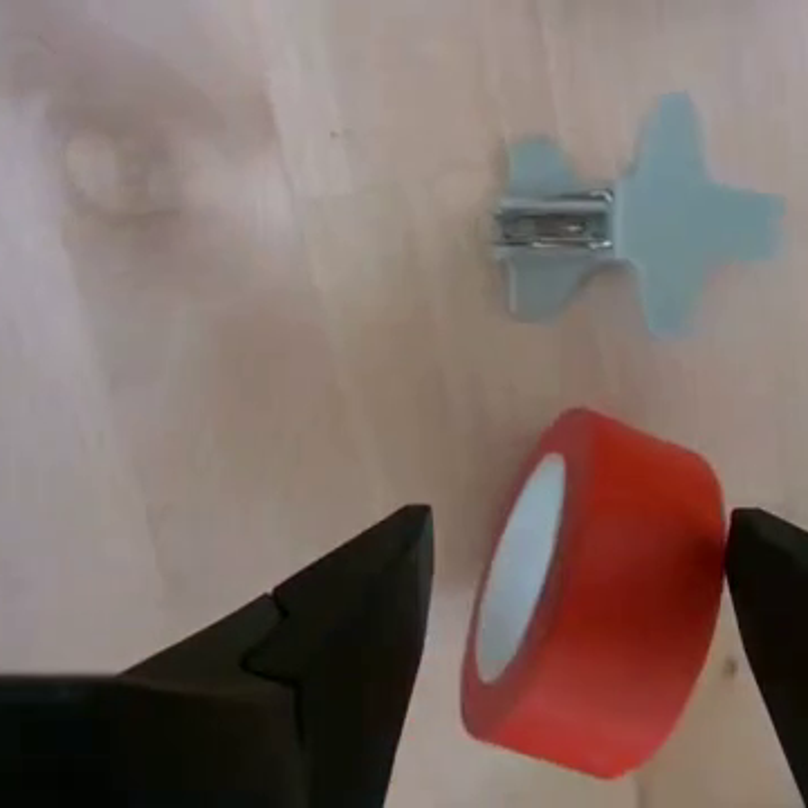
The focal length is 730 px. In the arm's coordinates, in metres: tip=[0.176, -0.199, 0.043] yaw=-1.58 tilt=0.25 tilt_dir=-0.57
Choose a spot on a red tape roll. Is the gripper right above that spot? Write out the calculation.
Red tape roll: at (598, 598)
Going straight down, the gripper lands at: (578, 537)
Error right in the picture ≈ 0.002 m
Error up in the picture ≈ -0.007 m
Picture right, in the arm's axes = (cos(yaw), sin(yaw)) = (cos(-1.58), sin(-1.58)) = (-0.009, -1.000)
Picture up, in the arm's axes = (-sin(yaw), cos(yaw)) = (1.000, -0.009)
Move = error right × picture right + error up × picture up = 0.002 × (-0.009, -1.000) + (-0.007) × (1.000, -0.009) = (-0.007, -0.002) m
New position = tip + move = (0.176, -0.199) + (-0.007, -0.002) = (0.169, -0.201) m
Length of the move = √((-0.007)² + (-0.002)²) = 0.007 m
Lined up (within 0.02 m)? 0.007 < 0.02, so yes
